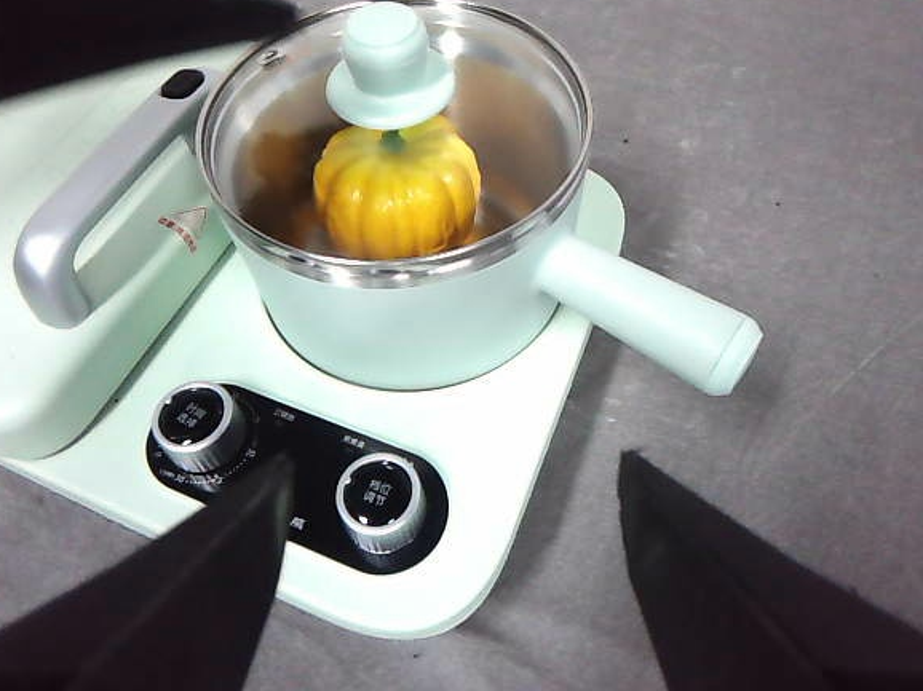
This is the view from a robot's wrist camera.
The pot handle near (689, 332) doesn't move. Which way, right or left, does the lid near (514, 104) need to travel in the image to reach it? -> right
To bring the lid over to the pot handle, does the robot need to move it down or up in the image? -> down
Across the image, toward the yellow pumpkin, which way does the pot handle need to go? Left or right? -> left
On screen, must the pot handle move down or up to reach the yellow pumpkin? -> up
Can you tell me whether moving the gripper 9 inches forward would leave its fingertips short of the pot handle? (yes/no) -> no
